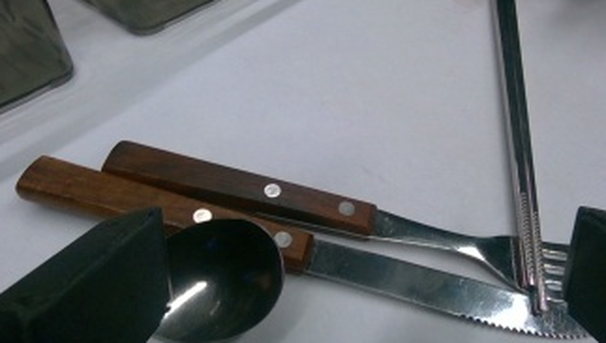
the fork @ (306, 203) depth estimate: 14 centimeters
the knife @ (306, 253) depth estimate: 13 centimeters
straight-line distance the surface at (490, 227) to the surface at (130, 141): 14 centimeters
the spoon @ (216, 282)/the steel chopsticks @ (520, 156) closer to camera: the spoon
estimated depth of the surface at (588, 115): 20 centimeters
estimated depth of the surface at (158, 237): 8 centimeters
